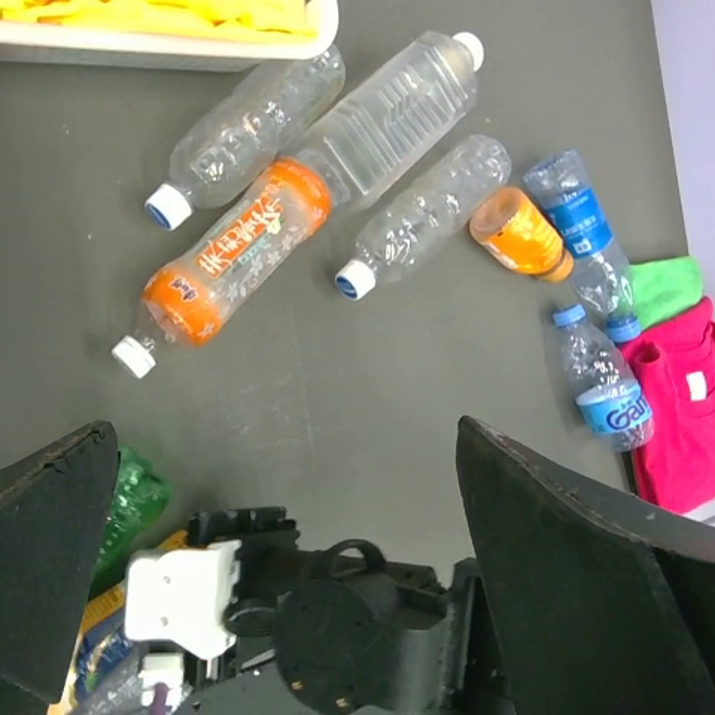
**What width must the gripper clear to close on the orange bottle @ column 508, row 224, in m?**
~0.058 meters

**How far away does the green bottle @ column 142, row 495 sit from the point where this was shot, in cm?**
~44.3 centimeters

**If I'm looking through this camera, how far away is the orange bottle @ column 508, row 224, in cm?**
~56.4 centimeters

